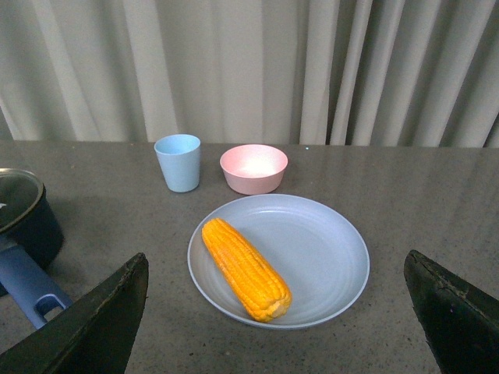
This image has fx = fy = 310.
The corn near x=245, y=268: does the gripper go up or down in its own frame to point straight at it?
To aim directly at the corn near x=245, y=268, the end effector must shift, in its own frame, down.
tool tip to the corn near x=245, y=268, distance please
The fingertips are 9.8 inches from the corn near x=245, y=268.
